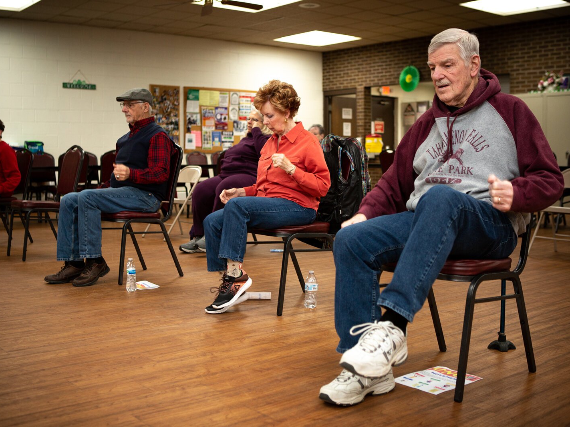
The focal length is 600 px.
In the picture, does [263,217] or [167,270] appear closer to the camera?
[263,217]

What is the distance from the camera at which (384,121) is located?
13931mm

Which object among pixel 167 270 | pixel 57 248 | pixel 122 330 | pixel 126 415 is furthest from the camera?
pixel 167 270

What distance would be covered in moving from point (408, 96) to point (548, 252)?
31.2 ft

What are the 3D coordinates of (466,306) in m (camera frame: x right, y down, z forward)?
(0.57, 0.29, 1.89)

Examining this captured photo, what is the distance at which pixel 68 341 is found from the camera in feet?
8.33

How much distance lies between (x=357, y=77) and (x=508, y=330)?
10.2 m

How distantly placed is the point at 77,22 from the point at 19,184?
4545mm

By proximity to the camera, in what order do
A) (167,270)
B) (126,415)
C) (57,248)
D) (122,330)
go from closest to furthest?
(126,415) → (122,330) → (57,248) → (167,270)

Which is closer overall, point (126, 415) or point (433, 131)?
point (126, 415)

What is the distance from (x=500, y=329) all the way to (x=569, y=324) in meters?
0.60

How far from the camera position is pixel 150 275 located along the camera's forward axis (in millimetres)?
4175

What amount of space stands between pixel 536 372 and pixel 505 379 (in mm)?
157

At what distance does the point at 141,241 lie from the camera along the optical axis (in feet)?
19.8

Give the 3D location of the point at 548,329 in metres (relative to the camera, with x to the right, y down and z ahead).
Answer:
(1.22, 0.54, 2.81)

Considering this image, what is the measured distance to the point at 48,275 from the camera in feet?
13.5

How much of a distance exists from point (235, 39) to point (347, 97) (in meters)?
2.96

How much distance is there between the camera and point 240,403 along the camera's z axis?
1863mm

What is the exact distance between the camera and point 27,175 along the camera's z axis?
18.9ft

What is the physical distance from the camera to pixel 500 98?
2037 millimetres

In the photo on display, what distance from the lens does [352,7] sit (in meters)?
8.91

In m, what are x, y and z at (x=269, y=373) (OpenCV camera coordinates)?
(-0.05, 0.57, 2.15)
